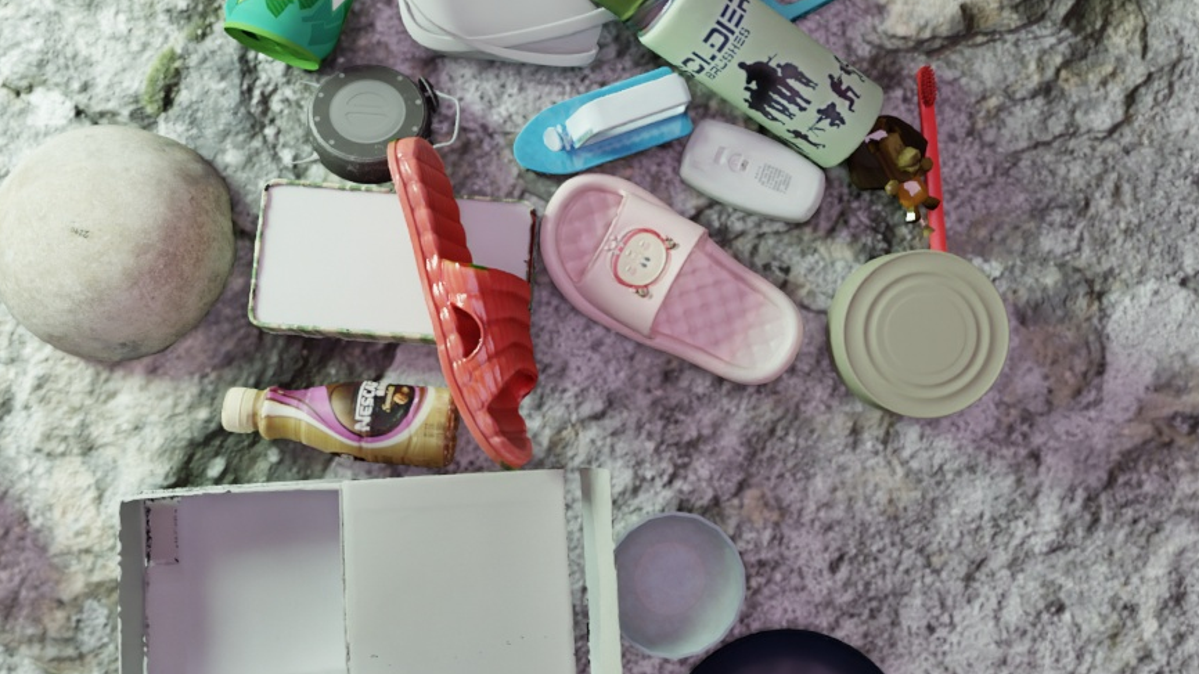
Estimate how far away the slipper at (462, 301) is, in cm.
87.9
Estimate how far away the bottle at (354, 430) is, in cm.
93.0
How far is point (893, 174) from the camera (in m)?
0.956
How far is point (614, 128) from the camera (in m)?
0.933
